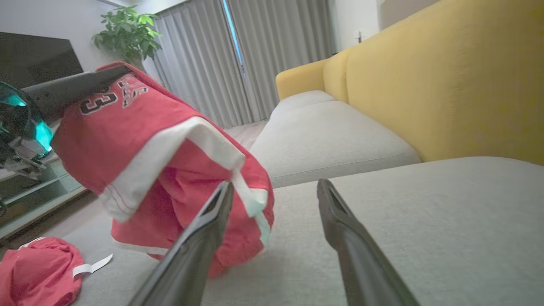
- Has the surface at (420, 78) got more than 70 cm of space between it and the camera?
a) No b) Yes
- a
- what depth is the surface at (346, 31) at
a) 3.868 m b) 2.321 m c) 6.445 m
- b
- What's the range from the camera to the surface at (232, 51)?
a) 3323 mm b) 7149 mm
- a
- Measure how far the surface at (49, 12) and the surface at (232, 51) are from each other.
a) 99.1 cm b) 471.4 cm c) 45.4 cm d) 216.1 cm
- d
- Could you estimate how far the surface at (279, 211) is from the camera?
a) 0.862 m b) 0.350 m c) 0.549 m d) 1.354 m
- b
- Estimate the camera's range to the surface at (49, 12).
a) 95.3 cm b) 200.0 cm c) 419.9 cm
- b
